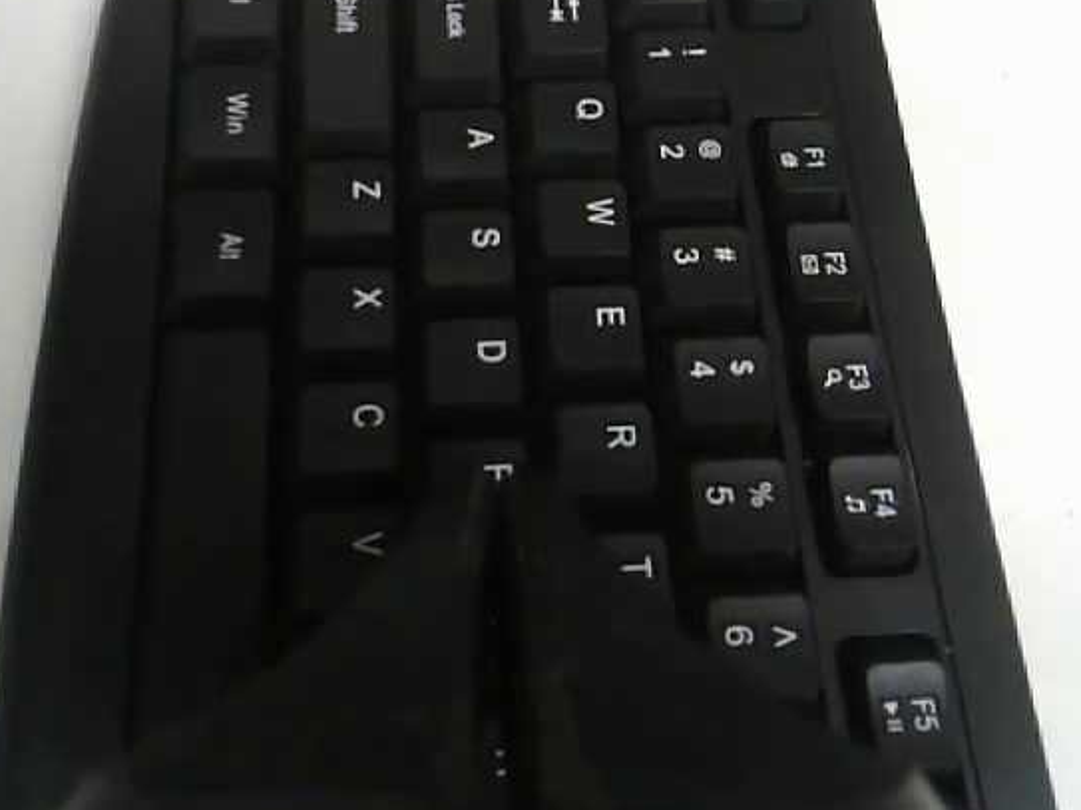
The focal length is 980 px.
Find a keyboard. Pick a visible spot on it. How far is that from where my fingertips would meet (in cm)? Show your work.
Where the fingertips would meet: at (494, 589), depth ≈ 12.0 cm
Keyboard: at (275, 116), depth ≈ 16.3 cm
Forward = object depth - fingertip depth = 16.3 - 12.0 = 4.3 cm
Right of the fingertips ≈ -3.6 cm
Down from the fingertips ≈ -6.7 cm
Straight-line distance = √(forward² + right² + down²) = √(4.3² + (-3.6)² + (-6.7)²) = 8.7 cm
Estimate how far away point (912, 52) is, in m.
0.199
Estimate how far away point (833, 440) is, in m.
0.148
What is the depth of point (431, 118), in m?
0.163
